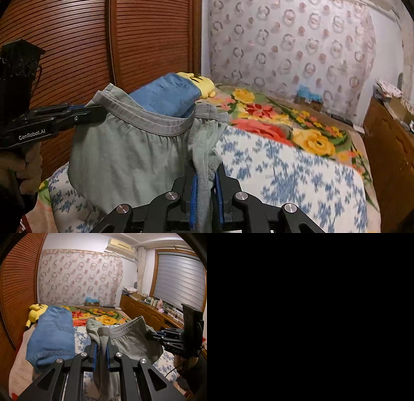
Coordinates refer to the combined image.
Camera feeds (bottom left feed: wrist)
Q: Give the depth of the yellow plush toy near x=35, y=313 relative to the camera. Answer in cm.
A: 66.3
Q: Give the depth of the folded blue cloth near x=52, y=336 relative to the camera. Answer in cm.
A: 19.7
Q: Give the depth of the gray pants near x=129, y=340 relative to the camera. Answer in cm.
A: 16.6
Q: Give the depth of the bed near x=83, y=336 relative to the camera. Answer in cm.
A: 36.5
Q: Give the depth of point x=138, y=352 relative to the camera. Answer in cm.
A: 15.9
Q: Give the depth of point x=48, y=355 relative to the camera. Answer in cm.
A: 15.1
